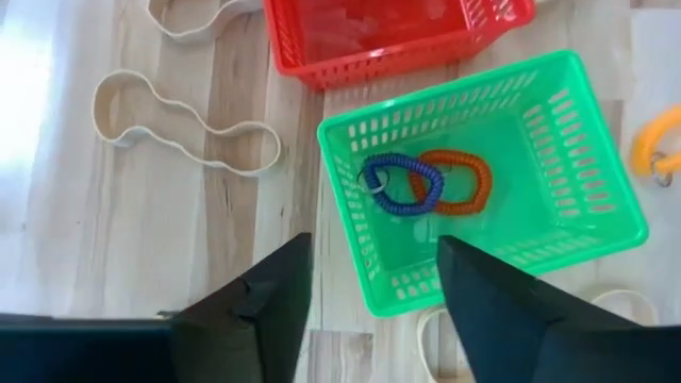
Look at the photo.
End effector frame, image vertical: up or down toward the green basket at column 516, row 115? up
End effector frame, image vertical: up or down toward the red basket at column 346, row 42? up
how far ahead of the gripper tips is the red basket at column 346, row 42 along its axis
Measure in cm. approximately 18.4 cm
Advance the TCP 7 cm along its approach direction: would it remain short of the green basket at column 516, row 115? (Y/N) Y
